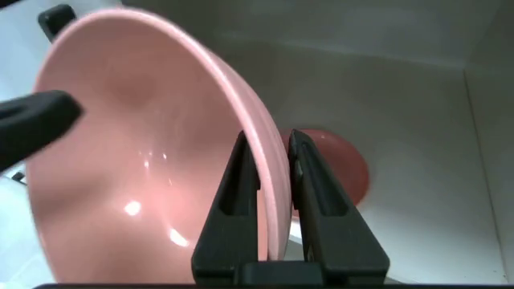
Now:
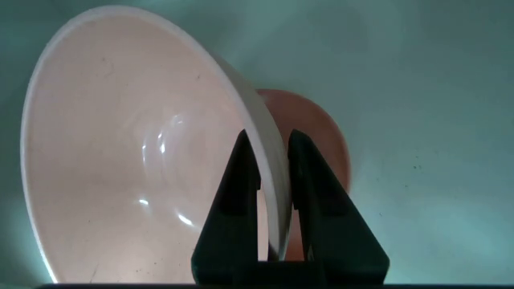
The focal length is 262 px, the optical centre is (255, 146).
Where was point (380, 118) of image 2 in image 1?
[388, 169]
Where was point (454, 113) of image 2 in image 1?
[421, 178]
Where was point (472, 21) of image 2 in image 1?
[445, 140]
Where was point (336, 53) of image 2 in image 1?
[376, 129]
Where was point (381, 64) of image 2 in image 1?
[396, 144]
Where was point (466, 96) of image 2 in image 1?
[429, 173]
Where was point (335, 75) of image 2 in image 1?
[372, 140]
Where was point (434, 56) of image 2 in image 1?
[422, 150]
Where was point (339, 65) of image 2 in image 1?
[375, 136]
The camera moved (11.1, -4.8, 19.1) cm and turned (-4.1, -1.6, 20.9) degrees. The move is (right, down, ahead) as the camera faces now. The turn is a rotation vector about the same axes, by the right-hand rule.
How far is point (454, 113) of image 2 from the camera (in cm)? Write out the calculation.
In image 1: (421, 178)
Lens distortion: small
Without the rotation = (421, 178) rotated by (4.1, 1.6, -20.9) degrees = (429, 96)
Disparity in x = 429 - 454 = -25 px
Pixels from centre = 429 - 255 = 174 px
Depth = (focal length * move right - pixels from centre * move ahead) / disparity = (262 * 11.1 - 174 * 19.1) / (-25) = (2908.2 - 3323.4) / (-25) = -415.2 / (-25) = 16.6 cm
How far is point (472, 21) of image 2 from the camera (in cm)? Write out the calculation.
In image 1: (445, 140)
Lens distortion: small
Without the rotation = (445, 140) rotated by (4.1, 1.6, -20.9) degrees = (440, 50)
Disparity in x = 440 - 472 = -32 px
Pixels from centre = 440 - 255 = 185 px
Depth = (focal length * move right - pixels from centre * move ahead) / disparity = (262 * 11.1 - 185 * 19.1) / (-32) = (2908.2 - 3533.5) / (-32) = -625.3 / (-32) = 19.5 cm
